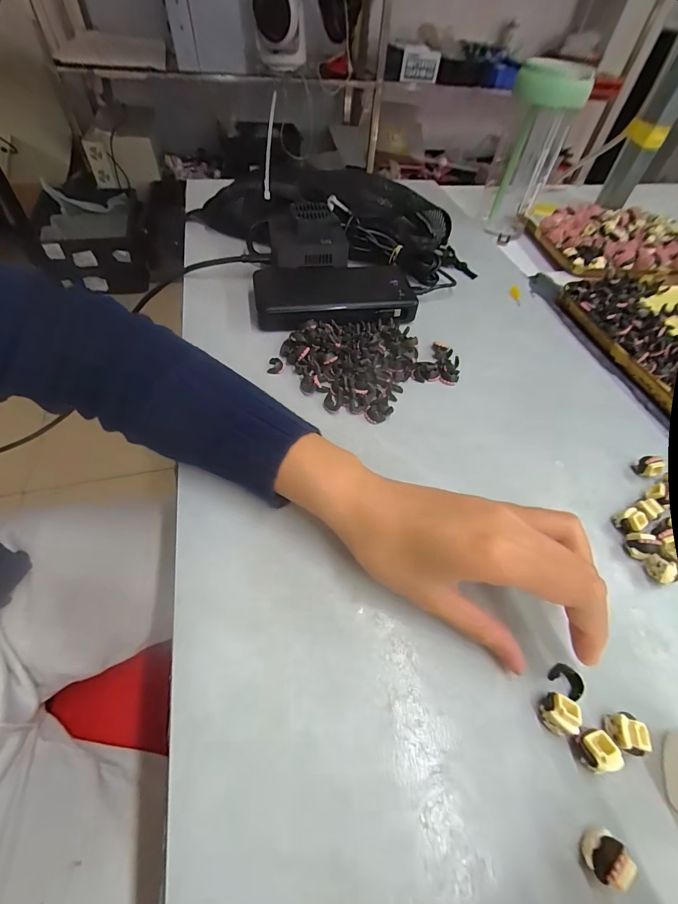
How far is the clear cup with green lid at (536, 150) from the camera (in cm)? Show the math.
Opposite edges: (570, 61), (484, 231)
Real size ≈ 24.5 cm
Apparent size = sqrt((570 - 484)^2 + (231 - 61)^2) = 191 px
Focal length ≈ 360 px
Distance from the camera = focal length * real size / apparent size = 360 * 24.5 / 191 = 46.2 cm
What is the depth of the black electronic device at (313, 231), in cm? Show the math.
Opposite edges: (269, 235), (345, 235)
Real size ≈ 8.1 cm
Apparent size = 345 - 269 = 76 px
Distance from the camera = focal length * real size / apparent size = 360 * 8.1 / 76 = 38.4 cm
